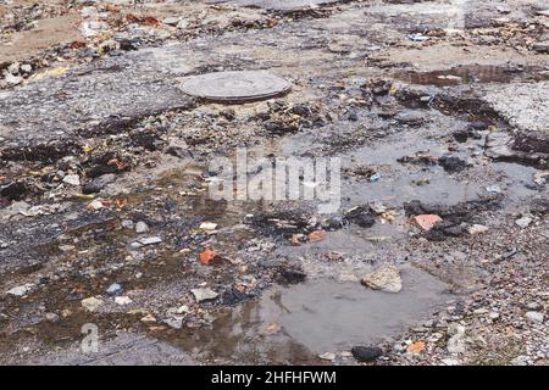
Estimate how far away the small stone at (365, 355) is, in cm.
259.2
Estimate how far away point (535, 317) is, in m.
2.79
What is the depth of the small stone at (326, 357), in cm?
261.0
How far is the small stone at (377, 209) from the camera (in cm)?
379.5
